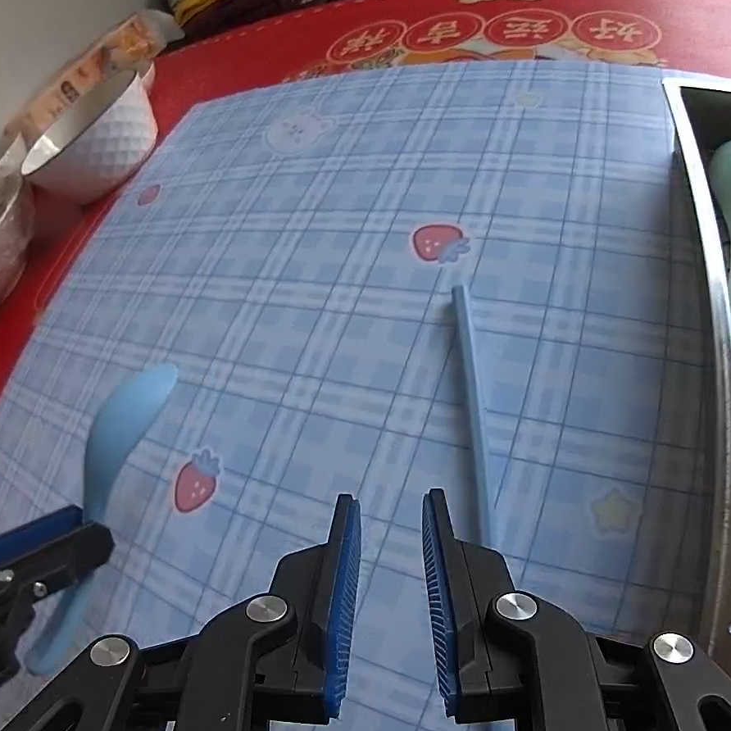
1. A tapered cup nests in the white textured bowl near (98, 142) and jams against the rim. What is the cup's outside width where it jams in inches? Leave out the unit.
5.5
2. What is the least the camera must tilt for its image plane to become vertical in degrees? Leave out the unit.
54
